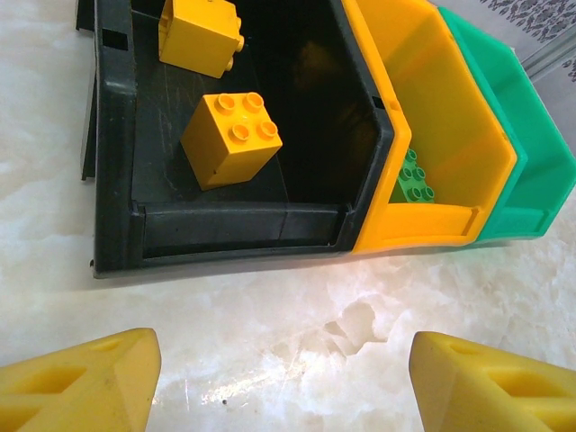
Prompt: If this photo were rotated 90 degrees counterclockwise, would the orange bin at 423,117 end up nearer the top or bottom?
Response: top

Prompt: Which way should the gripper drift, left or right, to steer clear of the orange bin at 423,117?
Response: left

